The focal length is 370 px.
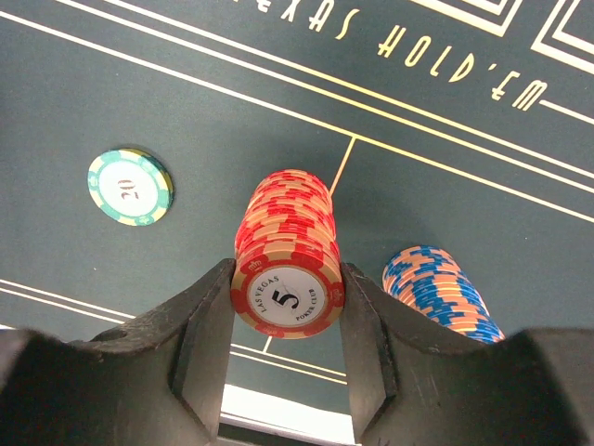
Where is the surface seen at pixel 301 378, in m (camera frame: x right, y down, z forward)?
(0.004, 0.106, 0.247)

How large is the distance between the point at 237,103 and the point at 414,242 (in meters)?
0.11

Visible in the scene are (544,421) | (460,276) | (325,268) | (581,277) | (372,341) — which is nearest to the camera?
(544,421)

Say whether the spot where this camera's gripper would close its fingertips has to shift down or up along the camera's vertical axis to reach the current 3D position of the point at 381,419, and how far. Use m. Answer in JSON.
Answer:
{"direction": "down", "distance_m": 0.024}

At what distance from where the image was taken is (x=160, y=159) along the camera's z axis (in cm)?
17.5

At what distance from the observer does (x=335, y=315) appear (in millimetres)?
128

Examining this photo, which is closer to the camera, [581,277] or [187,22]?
[187,22]

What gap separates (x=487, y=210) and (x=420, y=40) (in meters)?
0.09

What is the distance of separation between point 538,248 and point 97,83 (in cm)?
22.7

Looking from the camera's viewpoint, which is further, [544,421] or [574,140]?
[574,140]

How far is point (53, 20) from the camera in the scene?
0.15 m

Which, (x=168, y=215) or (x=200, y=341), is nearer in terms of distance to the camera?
(x=200, y=341)

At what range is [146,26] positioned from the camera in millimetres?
147

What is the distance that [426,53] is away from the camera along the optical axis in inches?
5.75

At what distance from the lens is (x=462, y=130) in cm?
16.0

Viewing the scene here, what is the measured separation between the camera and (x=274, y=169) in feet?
0.57

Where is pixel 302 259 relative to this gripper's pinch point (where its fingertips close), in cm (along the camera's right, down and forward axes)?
(0.5, -0.6, -3.0)

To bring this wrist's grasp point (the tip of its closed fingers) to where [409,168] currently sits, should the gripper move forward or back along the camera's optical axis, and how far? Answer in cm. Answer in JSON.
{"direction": "forward", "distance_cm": 2.1}

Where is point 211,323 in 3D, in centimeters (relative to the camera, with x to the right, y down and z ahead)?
(-2.3, 2.8, 9.9)

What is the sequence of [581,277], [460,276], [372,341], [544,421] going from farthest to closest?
[581,277] → [460,276] → [372,341] → [544,421]

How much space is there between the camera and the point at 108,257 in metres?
0.20

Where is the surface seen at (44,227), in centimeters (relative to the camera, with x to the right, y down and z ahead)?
(-13.7, 0.3, 19.7)

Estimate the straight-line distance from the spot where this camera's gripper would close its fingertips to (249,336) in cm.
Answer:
10.0

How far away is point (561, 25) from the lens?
0.14m

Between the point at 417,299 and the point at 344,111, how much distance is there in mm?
88

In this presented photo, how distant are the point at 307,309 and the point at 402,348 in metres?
0.06
